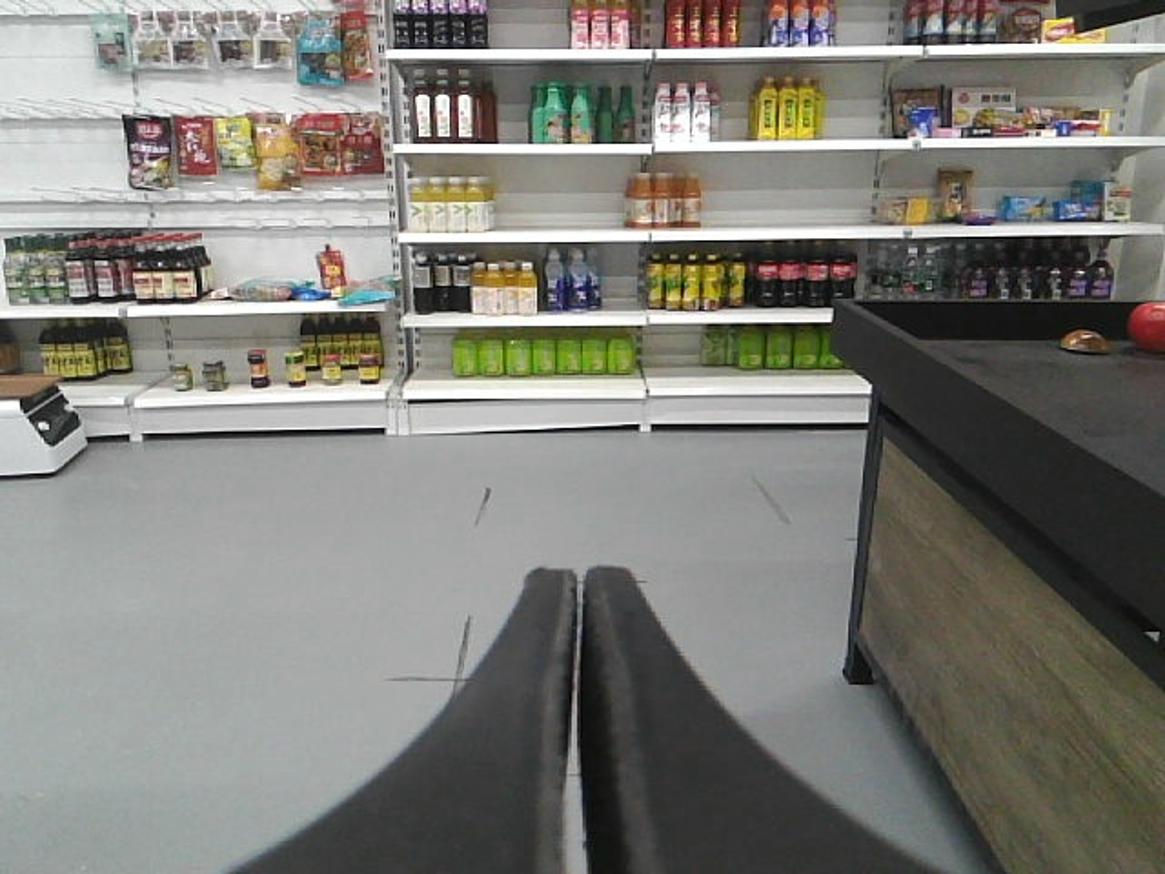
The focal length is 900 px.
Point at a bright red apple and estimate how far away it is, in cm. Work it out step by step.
Position in the image: (1147, 319)
Edges: (1145, 303), (1145, 350)
Span in the image = 350 - 303 = 47 px
True span ~ 8.0 cm
Depth = focal length * true span / span in the image = 900 * 8.0 / 47 = 153.2 cm
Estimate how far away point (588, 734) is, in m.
0.101
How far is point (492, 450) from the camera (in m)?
3.068
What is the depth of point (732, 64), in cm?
323.4
